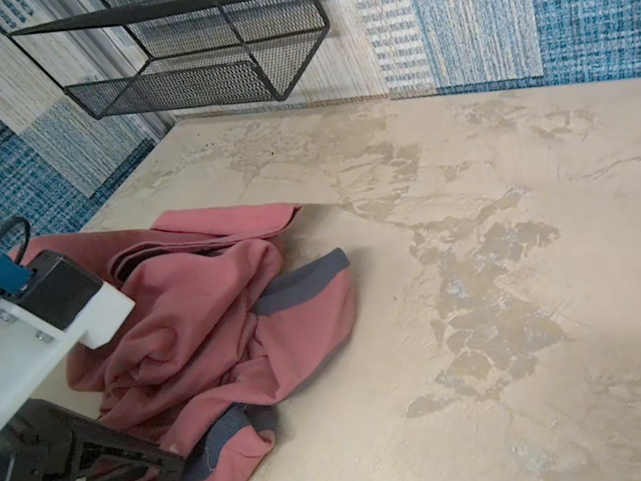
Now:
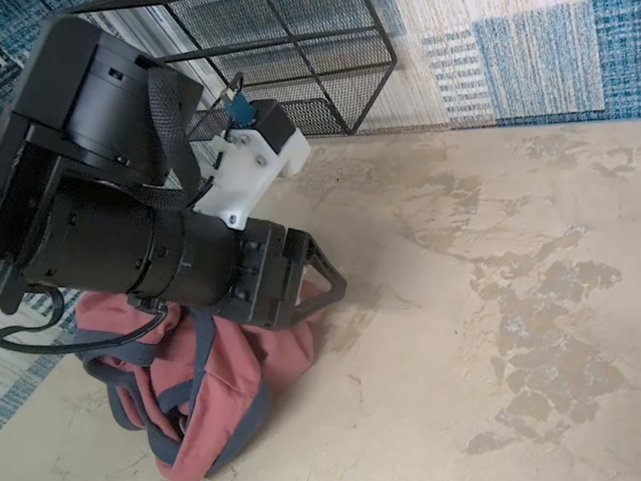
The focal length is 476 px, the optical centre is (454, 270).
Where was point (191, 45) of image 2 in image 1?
[102, 7]
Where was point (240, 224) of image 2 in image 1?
moved
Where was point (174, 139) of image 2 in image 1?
moved
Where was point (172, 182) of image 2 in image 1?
moved
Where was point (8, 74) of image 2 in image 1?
out of view
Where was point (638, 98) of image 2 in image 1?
[575, 62]
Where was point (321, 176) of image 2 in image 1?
[255, 151]
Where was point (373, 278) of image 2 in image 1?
[309, 251]
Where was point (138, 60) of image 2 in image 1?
moved
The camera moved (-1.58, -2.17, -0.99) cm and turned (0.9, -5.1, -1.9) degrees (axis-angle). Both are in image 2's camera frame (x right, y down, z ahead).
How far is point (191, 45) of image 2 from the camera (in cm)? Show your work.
Match in image 1: (102, 7)
Lens distortion: small, but non-square pixels can throw off triangulation
Estimated depth ~ 68.6 cm
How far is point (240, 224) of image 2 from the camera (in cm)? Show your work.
Match in image 1: it moved, so can't triangulate
Estimated depth ~ 31.8 cm
